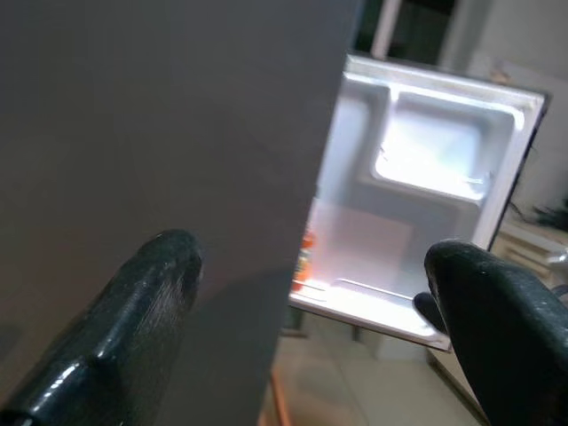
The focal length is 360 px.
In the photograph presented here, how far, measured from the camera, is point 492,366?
0.07 meters

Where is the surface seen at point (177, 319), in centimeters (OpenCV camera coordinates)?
(-2.5, 2.5, 8.4)

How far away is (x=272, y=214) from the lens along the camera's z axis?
0.25 metres

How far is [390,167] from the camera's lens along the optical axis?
590mm

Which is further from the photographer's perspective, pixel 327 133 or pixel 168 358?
pixel 327 133

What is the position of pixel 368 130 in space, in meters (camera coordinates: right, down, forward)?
(0.131, -0.132, 0.574)

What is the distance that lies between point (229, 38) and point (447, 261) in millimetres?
189

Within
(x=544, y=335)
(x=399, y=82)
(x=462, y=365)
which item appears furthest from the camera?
(x=399, y=82)

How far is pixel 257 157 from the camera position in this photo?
24.1 cm

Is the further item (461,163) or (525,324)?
(461,163)

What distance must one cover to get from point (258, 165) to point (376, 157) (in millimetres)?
386

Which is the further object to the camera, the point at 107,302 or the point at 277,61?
the point at 277,61

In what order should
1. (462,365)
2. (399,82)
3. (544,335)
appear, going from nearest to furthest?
(544,335) → (462,365) → (399,82)

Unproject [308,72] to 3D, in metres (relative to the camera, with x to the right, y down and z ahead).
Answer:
(0.014, -0.090, 0.230)

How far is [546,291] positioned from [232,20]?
0.21 meters

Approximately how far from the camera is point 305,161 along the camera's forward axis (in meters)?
0.25

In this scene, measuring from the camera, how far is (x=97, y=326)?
0.198 feet

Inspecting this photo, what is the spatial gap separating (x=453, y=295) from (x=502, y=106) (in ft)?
1.94

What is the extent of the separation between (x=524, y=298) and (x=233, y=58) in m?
0.20

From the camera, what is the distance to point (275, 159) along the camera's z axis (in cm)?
24.4

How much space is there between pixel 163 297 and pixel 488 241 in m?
0.64

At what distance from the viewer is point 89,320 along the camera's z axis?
6.1 cm

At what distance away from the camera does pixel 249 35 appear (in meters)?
0.22
